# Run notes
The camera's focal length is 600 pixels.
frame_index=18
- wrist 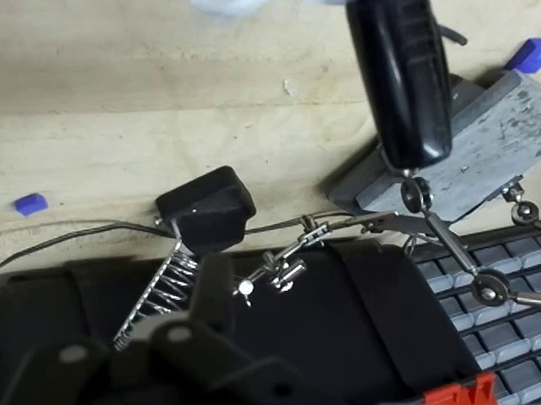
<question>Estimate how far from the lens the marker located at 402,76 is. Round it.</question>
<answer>Roughly 16 cm</answer>
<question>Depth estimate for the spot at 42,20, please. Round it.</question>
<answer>Roughly 24 cm</answer>
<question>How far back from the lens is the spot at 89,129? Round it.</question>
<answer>Roughly 31 cm</answer>
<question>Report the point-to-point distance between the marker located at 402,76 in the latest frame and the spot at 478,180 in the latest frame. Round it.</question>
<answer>Roughly 36 cm</answer>
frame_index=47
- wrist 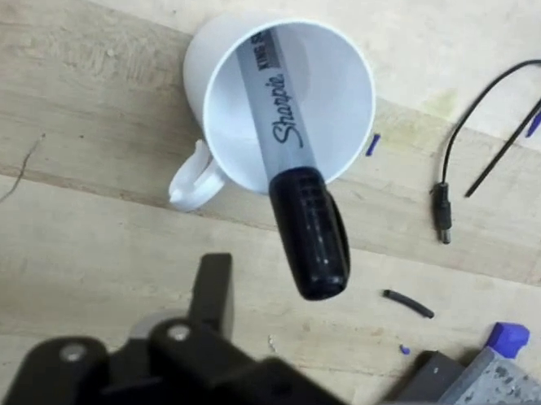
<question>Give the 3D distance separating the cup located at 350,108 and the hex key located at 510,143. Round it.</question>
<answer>Roughly 16 cm</answer>
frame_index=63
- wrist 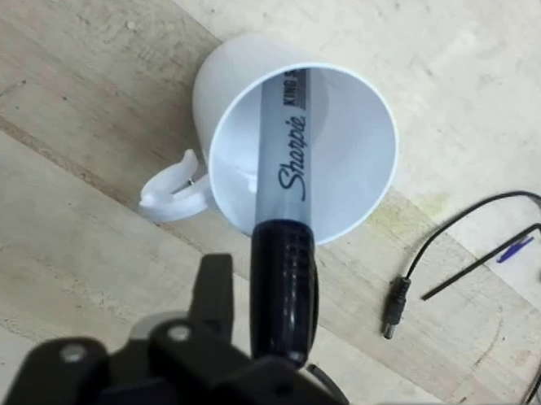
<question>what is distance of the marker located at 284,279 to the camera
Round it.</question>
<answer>Roughly 20 cm</answer>
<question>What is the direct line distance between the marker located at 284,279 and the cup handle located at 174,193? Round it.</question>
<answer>Roughly 6 cm</answer>
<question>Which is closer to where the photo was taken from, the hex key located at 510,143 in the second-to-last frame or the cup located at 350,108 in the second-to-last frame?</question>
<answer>The cup</answer>
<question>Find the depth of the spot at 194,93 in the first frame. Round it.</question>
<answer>Roughly 31 cm</answer>
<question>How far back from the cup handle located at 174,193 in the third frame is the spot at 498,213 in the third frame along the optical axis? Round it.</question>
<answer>Roughly 12 cm</answer>
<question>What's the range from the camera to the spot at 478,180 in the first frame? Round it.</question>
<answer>Roughly 50 cm</answer>
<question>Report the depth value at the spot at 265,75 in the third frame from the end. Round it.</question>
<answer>Roughly 32 cm</answer>
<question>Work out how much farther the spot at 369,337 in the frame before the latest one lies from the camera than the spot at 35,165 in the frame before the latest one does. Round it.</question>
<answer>Roughly 10 cm</answer>
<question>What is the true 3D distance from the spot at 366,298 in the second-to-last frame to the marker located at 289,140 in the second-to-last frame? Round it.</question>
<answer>Roughly 18 cm</answer>
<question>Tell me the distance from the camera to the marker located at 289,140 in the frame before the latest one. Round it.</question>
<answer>Roughly 24 cm</answer>
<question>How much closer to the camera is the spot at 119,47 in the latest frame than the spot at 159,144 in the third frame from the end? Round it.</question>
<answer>7 cm</answer>
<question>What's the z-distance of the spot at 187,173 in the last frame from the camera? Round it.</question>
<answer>Roughly 26 cm</answer>
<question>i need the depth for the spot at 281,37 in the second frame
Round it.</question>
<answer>Roughly 28 cm</answer>
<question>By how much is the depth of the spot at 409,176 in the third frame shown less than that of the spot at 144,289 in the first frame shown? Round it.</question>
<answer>9 cm</answer>
